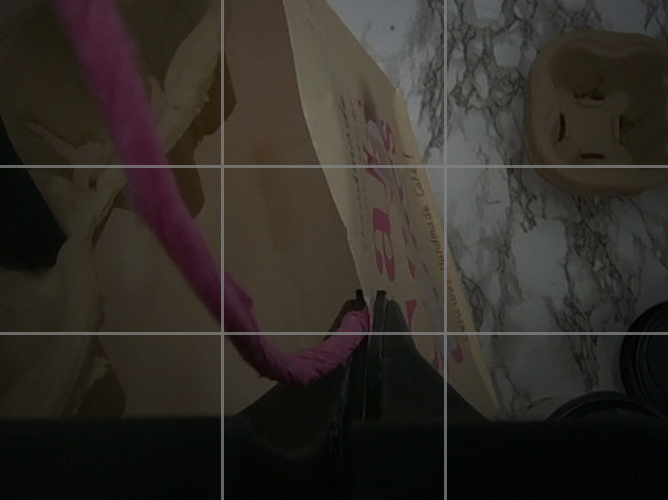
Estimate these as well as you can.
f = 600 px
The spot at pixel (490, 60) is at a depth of 44.1 centimetres.
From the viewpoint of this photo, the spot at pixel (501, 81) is 43.9 centimetres away.
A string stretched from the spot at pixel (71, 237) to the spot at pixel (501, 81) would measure 36.5 centimetres.
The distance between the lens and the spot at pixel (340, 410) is 8.3 centimetres.
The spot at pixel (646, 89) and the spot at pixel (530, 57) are 9.1 centimetres apart.
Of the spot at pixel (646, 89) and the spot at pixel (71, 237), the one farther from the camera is the spot at pixel (646, 89).
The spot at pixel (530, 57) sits 44.0 centimetres from the camera.
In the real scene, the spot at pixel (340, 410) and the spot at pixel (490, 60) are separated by 41.2 centimetres, point to point.
